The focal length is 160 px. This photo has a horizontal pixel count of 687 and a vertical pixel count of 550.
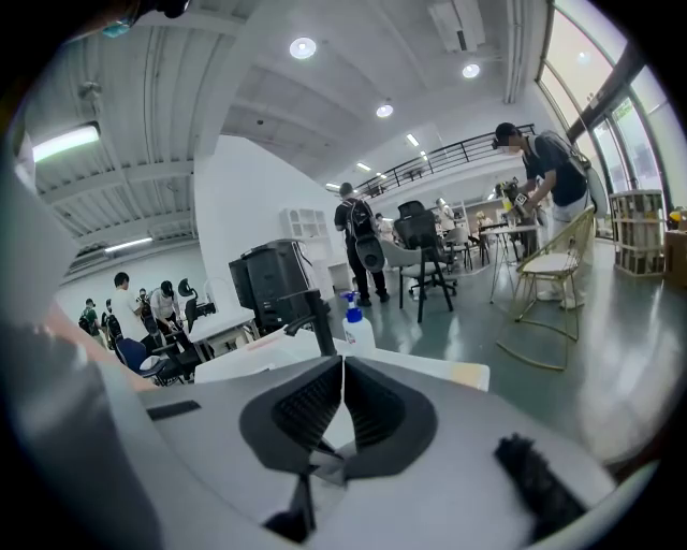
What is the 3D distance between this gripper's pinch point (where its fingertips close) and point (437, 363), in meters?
0.261

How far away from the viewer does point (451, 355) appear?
85.1 cm

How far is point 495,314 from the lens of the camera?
1.057 metres

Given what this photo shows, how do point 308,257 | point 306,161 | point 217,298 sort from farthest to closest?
point 306,161
point 308,257
point 217,298

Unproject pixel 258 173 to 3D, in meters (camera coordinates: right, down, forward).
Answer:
(-1.708, -1.966, 2.532)

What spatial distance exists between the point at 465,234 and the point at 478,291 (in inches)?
47.90

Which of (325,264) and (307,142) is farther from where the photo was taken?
(307,142)

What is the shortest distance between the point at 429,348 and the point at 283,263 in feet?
4.862

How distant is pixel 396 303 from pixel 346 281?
63.61 inches

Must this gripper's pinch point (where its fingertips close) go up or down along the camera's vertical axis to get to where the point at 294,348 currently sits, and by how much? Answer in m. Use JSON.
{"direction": "down", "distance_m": 0.174}

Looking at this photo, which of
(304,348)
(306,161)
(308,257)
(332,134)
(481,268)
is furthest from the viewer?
(306,161)

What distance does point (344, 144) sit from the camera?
18.370 ft

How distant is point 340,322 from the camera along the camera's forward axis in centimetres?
179.0

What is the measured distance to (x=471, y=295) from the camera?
152.3cm

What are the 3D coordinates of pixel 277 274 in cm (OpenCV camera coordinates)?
(-70.0, -2.4, 152.6)

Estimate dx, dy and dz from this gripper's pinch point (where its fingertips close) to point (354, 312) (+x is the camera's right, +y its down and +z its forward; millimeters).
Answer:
(19, 12, 188)

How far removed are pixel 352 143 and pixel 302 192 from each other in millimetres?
4227

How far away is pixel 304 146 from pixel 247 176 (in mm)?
4751

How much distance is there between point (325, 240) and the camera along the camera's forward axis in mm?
3492

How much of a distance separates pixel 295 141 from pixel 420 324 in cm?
736.2

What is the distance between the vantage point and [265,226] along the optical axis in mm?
2610

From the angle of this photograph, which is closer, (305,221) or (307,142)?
(305,221)

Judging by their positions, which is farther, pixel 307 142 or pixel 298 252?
pixel 307 142

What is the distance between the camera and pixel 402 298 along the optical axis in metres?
1.759

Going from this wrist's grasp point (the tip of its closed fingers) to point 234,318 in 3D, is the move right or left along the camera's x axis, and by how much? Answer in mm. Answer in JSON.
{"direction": "left", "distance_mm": 796}

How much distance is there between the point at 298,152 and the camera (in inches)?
225.44

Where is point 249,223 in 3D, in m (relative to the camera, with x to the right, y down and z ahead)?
(-1.633, -0.879, 2.369)
